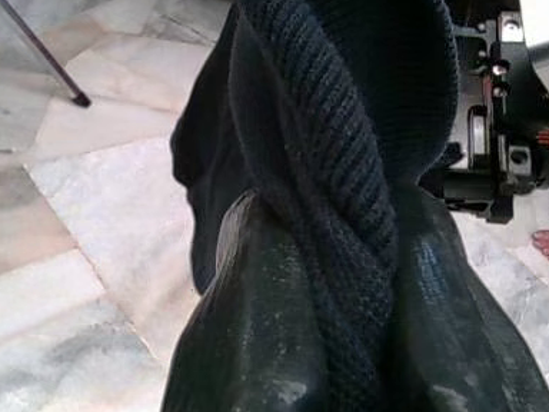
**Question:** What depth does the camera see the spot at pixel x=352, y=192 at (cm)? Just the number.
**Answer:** 6.3

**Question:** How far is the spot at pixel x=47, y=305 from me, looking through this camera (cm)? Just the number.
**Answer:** 95.9

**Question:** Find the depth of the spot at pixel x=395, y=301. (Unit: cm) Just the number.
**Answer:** 6.1

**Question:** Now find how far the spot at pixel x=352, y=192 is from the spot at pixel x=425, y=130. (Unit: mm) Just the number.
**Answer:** 25

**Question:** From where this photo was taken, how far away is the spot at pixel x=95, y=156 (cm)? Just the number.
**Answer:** 116.0

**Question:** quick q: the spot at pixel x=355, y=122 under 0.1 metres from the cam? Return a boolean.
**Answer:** True

